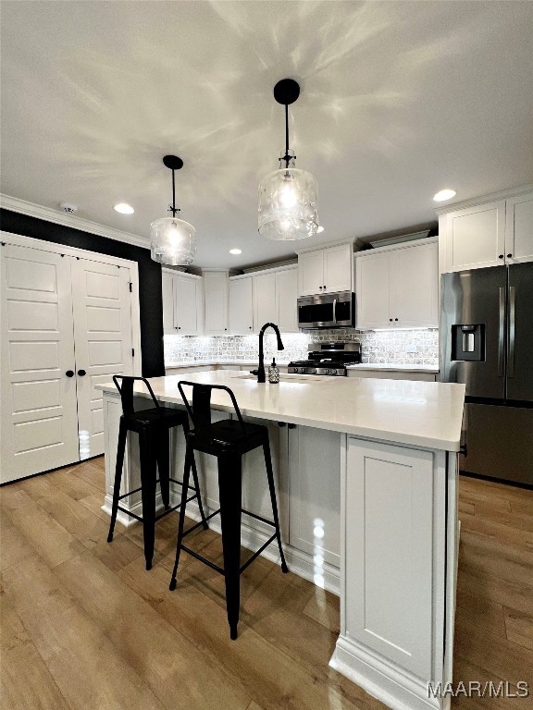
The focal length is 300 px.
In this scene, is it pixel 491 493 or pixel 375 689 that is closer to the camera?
pixel 375 689

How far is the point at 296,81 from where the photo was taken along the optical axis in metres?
1.52

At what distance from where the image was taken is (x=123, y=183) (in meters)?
2.48

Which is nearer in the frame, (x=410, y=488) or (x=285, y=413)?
(x=410, y=488)

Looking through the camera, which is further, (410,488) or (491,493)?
(491,493)

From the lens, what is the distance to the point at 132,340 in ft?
12.3

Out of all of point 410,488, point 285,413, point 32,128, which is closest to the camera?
point 410,488

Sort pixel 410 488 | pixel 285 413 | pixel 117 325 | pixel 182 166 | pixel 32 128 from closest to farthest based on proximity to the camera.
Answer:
1. pixel 410 488
2. pixel 285 413
3. pixel 32 128
4. pixel 182 166
5. pixel 117 325

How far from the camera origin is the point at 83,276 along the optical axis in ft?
10.8

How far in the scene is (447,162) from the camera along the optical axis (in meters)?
2.24

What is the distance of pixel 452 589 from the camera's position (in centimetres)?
97

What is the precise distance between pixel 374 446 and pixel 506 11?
1813 millimetres

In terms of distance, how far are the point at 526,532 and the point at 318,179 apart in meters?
2.98

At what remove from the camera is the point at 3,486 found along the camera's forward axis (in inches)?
108

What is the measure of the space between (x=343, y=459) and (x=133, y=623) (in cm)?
124

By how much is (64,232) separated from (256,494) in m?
3.28

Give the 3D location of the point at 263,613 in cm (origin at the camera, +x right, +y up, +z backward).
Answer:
(-2, -121, -141)

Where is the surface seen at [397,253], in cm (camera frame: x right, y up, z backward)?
(157, 121, -361)

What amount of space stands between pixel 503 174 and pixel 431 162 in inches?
27.5

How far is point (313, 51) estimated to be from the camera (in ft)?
4.48

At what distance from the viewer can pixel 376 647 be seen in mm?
1096

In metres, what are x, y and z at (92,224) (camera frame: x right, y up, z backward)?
(-1.90, 1.44, -3.30)

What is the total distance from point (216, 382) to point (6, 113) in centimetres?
198
